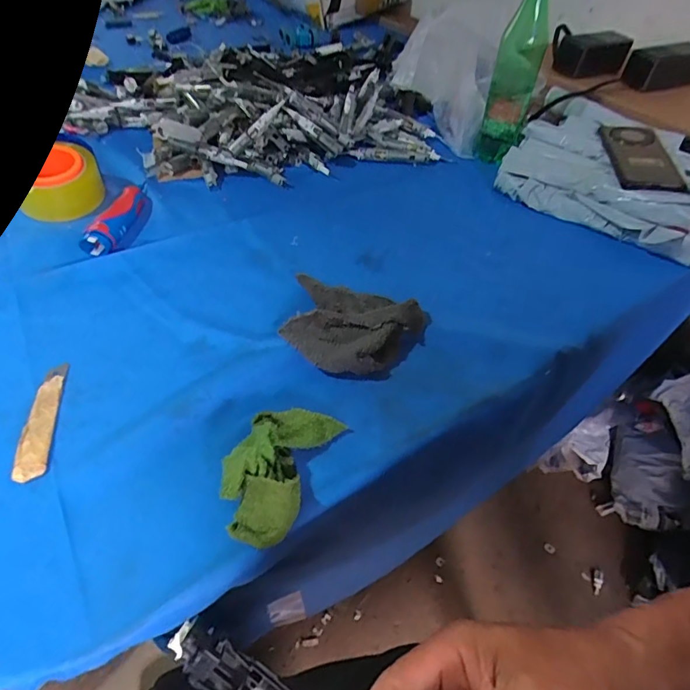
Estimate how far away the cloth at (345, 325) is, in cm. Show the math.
Edges: (286, 320), (411, 349)
Real span ≈ 12.6 cm
Span in the image = √((411 - 286)² + (349 - 320)²) = 128 px
Focal length ≈ 470 px
Distance from the camera = focal length × real span / span in the image = 470 × 12.6 / 128 = 46.3 cm
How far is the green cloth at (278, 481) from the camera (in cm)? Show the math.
Edges: (305, 409), (232, 538)
Real span ≈ 11.0 cm
Span in the image = √((305 - 232)² + (538 - 409)²) = 148 px
Distance from the camera = focal length × real span / span in the image = 470 × 11.0 / 148 = 34.9 cm
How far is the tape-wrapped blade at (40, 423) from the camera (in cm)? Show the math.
Edges: (51, 370), (27, 483)
Real span ≈ 9.5 cm
Span in the image = √((51 - 27)² + (483 - 370)²) = 116 px
Distance from the camera = focal length × real span / span in the image = 470 × 9.5 / 116 = 38.5 cm
